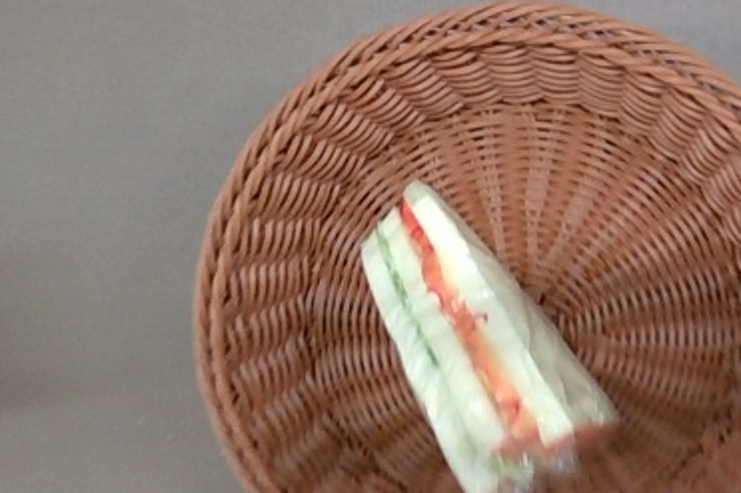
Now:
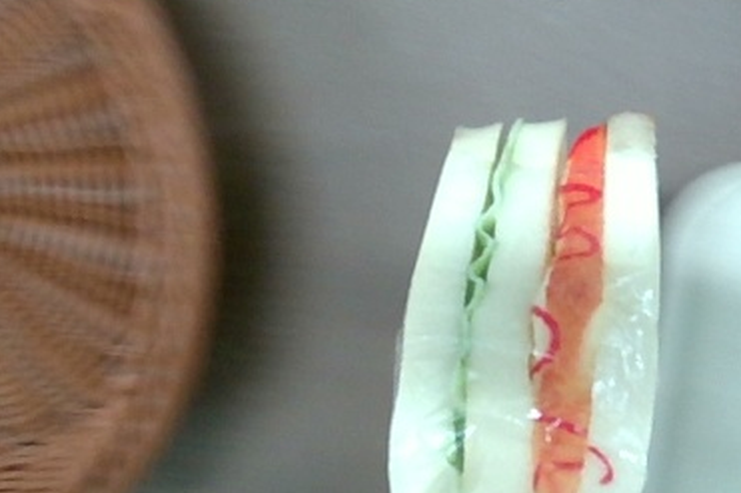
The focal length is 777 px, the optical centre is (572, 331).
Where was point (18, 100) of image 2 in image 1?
[628, 236]
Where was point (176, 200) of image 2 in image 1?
out of view
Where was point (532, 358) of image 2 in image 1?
out of view
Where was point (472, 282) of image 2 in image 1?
out of view
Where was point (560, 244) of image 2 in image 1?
out of view
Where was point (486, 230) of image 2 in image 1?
out of view
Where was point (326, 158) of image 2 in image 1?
out of view
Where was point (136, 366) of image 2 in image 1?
out of view
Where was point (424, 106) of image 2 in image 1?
out of view
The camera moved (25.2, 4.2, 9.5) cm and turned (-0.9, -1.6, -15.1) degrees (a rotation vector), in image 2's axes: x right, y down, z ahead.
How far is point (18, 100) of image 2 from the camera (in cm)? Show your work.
Match in image 1: (628, 236)
Lens distortion: small
Corrected for the turn = (628, 236) rotated by (0.9, 1.6, 15.1) degrees = (674, 244)
Disparity in x = 674 - 18 = 656 px
Pixels from centre = 674 - 572 = 102 px
Depth = (focal length * move right - pixels from centre * move ahead) / disparity = (777 * 25.2 - 102 * 9.5) / 656 = (19580.4 - 969) / 656 = 18611.4 / 656 = 28.4 cm
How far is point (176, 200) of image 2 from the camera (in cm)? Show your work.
Match in image 1: out of view, so can't triangulate
Depth ≈ 24.1 cm
